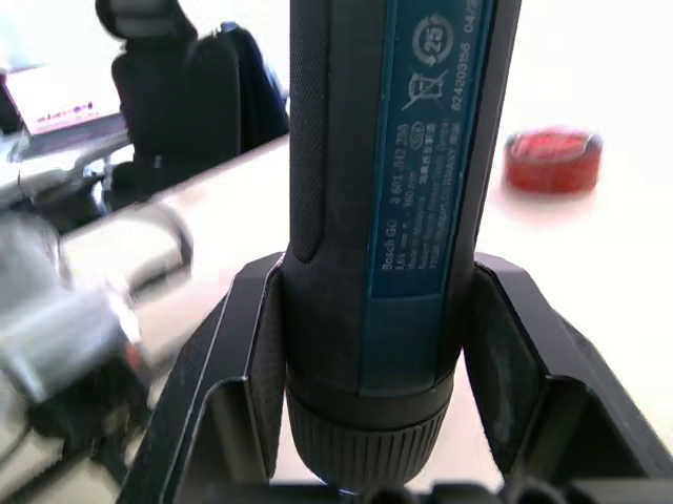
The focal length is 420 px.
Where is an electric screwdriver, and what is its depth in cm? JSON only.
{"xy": [398, 83], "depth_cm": 5.8}
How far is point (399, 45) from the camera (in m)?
0.056
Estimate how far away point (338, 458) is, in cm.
8.7
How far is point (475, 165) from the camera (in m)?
0.064
